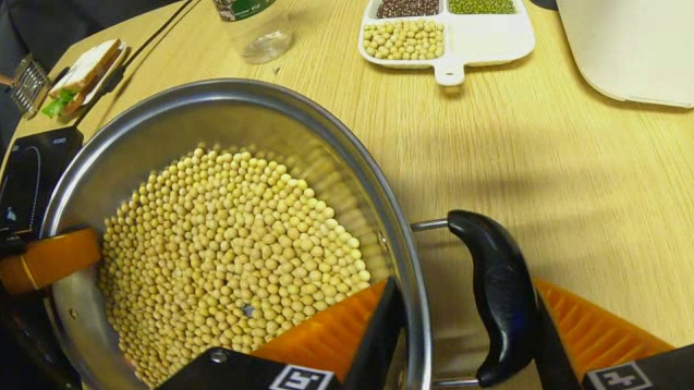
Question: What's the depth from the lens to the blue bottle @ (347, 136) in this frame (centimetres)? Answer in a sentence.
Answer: There isn't a blue bottle in this view.

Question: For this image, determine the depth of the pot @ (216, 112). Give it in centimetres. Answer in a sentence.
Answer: The distance from the camera to the pot @ (216, 112) is 20.4 cm.

